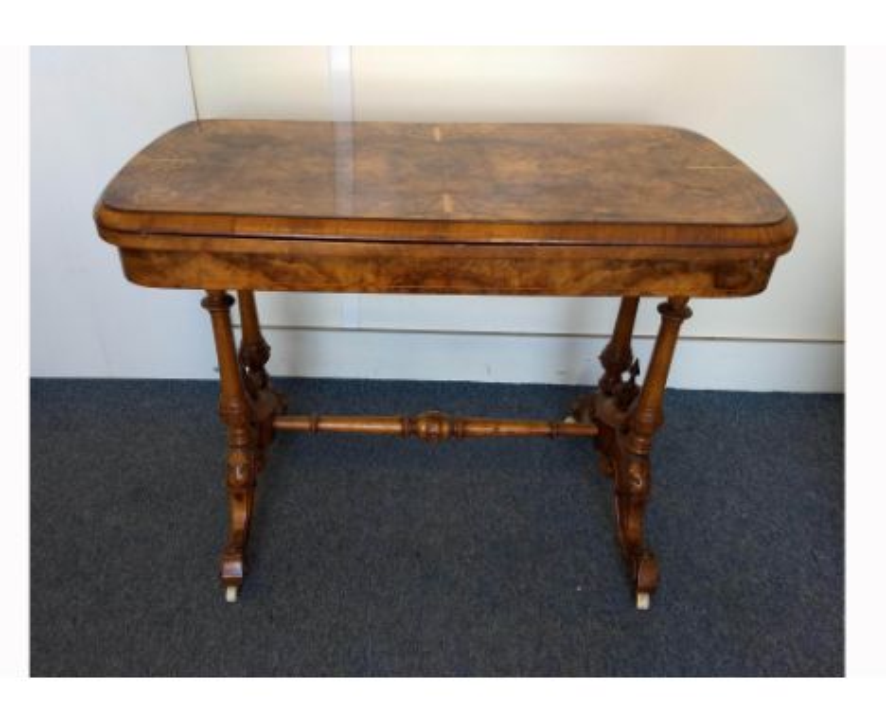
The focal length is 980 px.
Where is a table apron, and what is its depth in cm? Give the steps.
Pixel: (460, 271)
Edges: (125, 265), (767, 271)
Apparent size = √((767 − 125)² + (271 − 265)²) = 642 px
Physical size ≈ 84.0 cm
Depth = focal length × physical size / apparent size = 980 × 84.0 / 642 = 128.2 cm
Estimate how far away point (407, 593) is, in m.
1.583
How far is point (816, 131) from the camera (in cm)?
176.5
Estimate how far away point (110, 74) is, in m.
1.726
